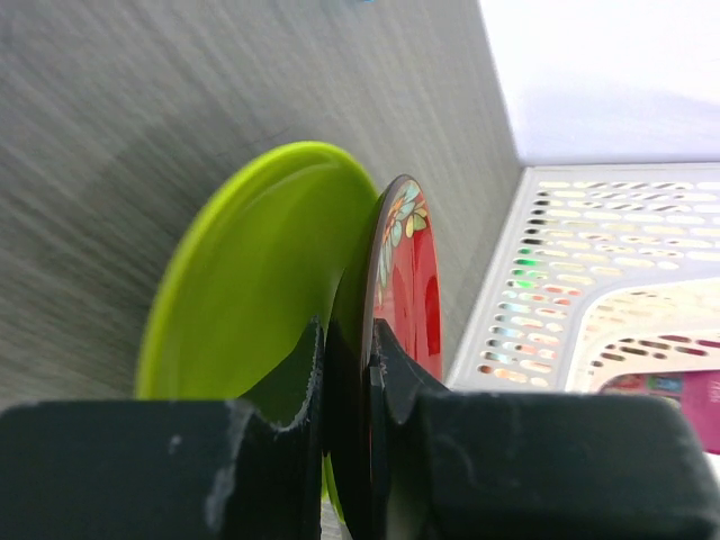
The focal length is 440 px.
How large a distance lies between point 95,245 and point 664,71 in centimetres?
39.1

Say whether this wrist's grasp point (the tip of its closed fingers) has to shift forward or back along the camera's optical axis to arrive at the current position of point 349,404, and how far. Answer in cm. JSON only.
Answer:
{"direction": "back", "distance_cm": 3.8}

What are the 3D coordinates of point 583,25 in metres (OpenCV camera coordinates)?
(0.164, -0.183, 0.323)

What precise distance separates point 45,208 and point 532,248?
1.224ft

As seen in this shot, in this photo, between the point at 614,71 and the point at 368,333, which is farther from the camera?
the point at 614,71

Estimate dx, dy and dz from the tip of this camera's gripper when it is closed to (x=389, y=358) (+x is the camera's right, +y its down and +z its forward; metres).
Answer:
(0.010, 0.002, -0.044)

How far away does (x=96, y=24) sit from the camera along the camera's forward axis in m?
0.13

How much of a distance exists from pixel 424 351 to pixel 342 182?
93 mm

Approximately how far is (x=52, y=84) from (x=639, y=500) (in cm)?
15.5

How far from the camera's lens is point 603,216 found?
0.40 meters

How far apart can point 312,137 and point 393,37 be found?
0.09 m

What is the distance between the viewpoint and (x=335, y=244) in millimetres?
217

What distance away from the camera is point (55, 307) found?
128mm

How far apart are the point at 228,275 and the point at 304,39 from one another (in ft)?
0.36

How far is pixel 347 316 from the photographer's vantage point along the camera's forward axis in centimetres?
12.3

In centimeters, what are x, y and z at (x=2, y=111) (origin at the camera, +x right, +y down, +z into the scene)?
(-9.3, -4.2, 11.3)

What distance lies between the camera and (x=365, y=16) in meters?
0.23

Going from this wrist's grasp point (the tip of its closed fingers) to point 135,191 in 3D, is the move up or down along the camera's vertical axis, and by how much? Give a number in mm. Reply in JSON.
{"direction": "up", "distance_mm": 44}

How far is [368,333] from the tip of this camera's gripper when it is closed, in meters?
0.03

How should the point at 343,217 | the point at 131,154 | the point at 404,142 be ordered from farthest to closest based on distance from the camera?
1. the point at 404,142
2. the point at 343,217
3. the point at 131,154

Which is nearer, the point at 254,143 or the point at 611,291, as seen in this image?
the point at 254,143

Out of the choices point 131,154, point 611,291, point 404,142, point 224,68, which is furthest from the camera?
point 611,291

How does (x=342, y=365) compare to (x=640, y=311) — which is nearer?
(x=342, y=365)

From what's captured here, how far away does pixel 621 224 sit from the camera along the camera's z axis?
0.38 meters

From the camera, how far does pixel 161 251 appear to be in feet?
0.50

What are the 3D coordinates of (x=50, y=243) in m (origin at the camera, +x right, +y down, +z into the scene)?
(-0.089, -0.008, 0.125)

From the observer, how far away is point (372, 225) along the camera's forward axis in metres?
0.14
